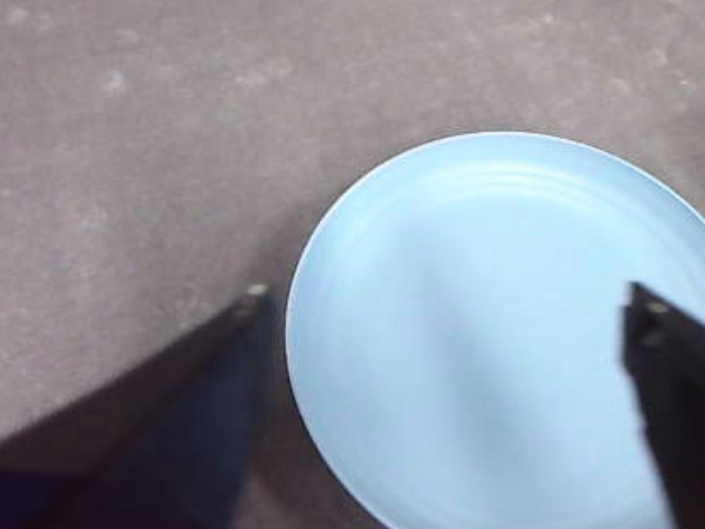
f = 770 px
Operator: How far off is the plate at (x=524, y=341) from the fingertips in each gripper direction?
Robot: Right 1.3 inches, down 4.9 inches, forward 6.9 inches.
